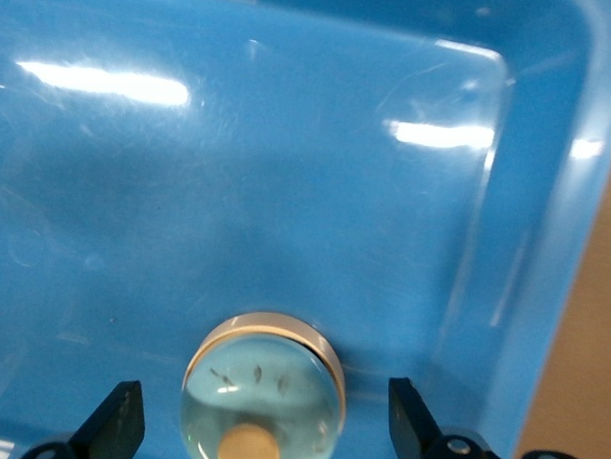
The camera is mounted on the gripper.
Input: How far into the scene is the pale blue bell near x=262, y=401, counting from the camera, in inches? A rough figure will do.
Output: Depth: 5 in.
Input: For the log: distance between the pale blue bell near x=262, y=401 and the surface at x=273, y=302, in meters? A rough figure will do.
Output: 0.04 m
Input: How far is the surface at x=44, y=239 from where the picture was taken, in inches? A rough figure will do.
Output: About 7 in from the camera.
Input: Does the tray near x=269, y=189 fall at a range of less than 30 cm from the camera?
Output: Yes
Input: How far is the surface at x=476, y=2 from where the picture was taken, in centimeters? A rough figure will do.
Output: It's about 13 cm away.
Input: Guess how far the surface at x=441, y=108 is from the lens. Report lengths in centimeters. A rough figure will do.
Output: Looks like 15 cm.
